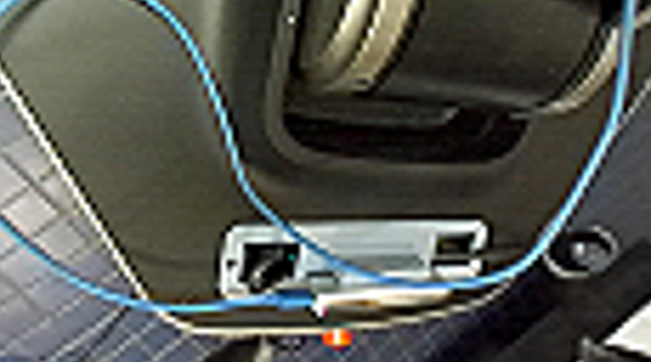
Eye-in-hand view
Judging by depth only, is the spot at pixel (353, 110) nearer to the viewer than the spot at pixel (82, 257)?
yes
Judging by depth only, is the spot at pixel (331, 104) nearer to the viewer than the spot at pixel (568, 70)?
no
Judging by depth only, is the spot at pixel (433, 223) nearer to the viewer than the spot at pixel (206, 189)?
no
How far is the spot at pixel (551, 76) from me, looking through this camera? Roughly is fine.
That's 28 centimeters.
